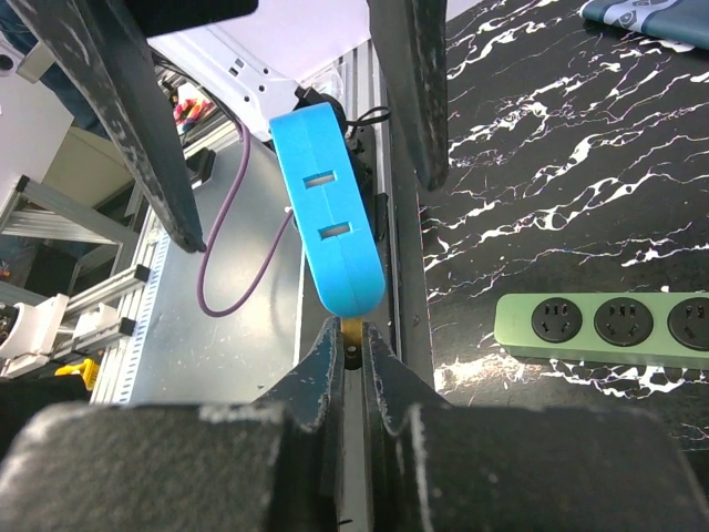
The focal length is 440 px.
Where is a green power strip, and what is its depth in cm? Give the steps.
Location: (515, 335)
Edge pixels: (601, 293), (601, 361)
Size in pixels = 361 − 293 = 68 px
Real size ≈ 5.1 cm
Distance = focal length × real size / size in pixels = 440 × 5.1 / 68 = 33.0 cm
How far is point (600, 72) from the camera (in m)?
0.442
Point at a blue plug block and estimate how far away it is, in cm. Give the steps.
Location: (328, 210)
Edge pixels: (298, 109), (360, 315)
Size in pixels = √((360 − 298)² + (315 − 109)²) = 215 px
Real size ≈ 5.2 cm
Distance = focal length × real size / size in pixels = 440 × 5.2 / 215 = 10.6 cm
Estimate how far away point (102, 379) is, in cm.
73.6
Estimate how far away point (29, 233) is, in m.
2.155
